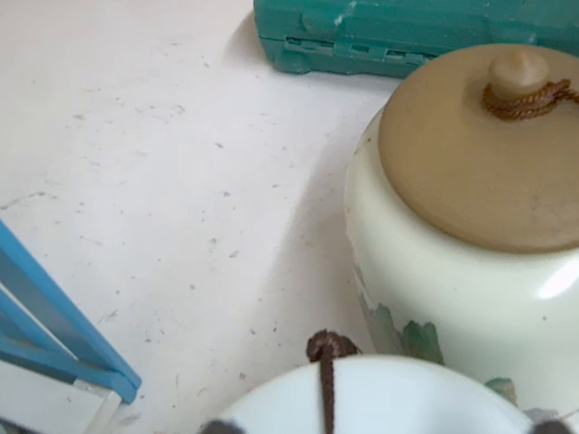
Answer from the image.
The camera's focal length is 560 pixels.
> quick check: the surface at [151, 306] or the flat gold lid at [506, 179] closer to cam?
flat gold lid at [506, 179]
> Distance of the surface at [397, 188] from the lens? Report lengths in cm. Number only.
18.0
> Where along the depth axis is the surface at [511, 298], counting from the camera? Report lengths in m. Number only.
0.166
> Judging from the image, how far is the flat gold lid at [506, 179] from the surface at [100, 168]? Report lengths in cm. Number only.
27.5
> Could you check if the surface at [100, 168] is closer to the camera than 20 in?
Yes
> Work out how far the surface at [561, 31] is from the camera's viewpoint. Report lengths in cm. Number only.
28.8
